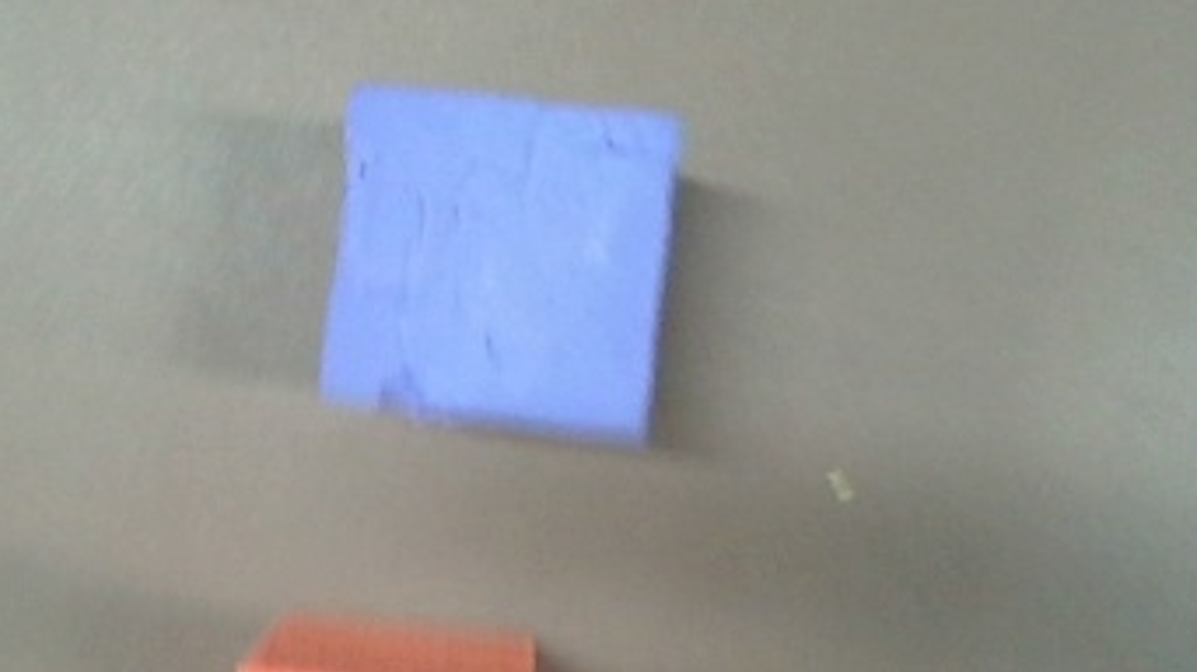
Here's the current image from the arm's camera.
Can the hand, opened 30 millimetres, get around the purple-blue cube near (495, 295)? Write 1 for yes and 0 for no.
0

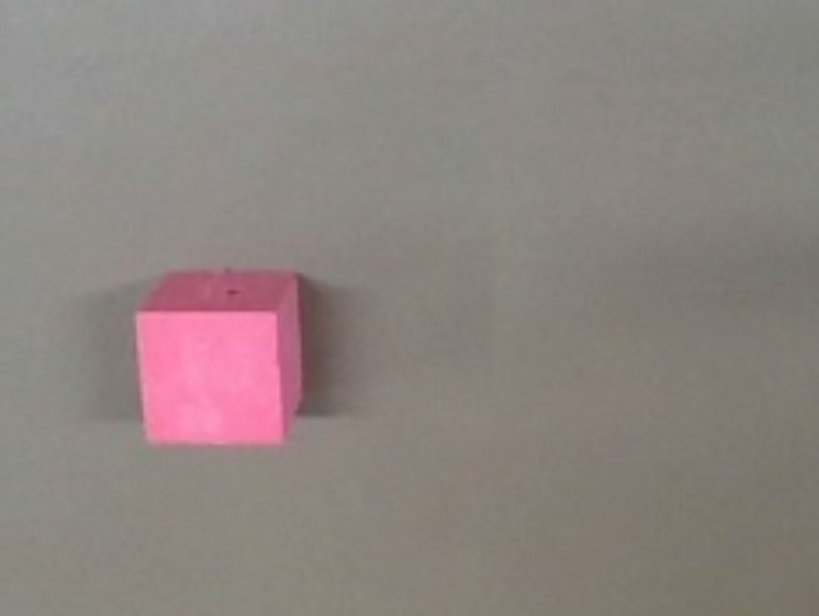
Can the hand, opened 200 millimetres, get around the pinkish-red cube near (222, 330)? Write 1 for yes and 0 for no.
1

